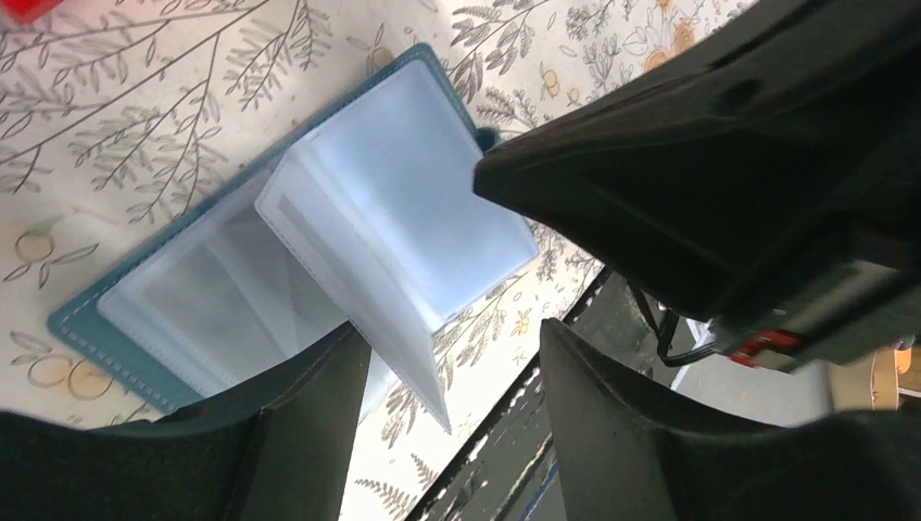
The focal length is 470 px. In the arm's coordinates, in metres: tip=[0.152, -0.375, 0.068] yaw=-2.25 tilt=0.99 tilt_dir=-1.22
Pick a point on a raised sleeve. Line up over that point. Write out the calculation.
Raised sleeve: pixel (360, 272)
Spot straight below the gripper: (404, 310)
Error right in the image ≈ -0.024 m
Error up in the image ≈ 0.015 m
Image right, in the arm's axes = (cos(yaw), sin(yaw)) = (cos(-2.25), sin(-2.25)) = (-0.628, -0.778)
Image up, in the arm's axes = (-sin(yaw), cos(yaw)) = (0.778, -0.628)
Move = error right × image right + error up × image up = -0.024 × (-0.628, -0.778) + 0.015 × (0.778, -0.628) = (0.027, 0.009) m
Target = tip + move = (0.152, -0.375) + (0.027, 0.009) = (0.179, -0.366) m
Distance to move = √(0.027² + 0.009²) = 0.028 m
Lined up before moving (within 0.02 m)? 0.028 ≥ 0.02, so no
